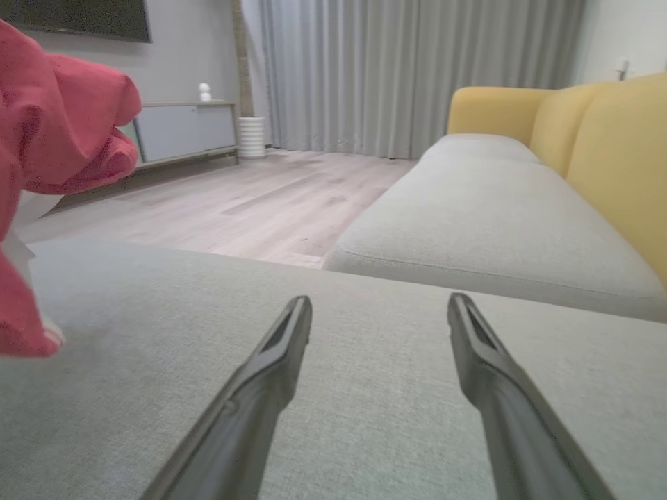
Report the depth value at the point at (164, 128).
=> 245 centimetres
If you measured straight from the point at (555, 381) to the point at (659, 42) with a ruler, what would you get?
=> 192 centimetres
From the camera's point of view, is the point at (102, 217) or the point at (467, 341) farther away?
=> the point at (102, 217)
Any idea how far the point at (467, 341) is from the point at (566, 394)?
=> 20 centimetres
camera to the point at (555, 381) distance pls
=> 23 centimetres
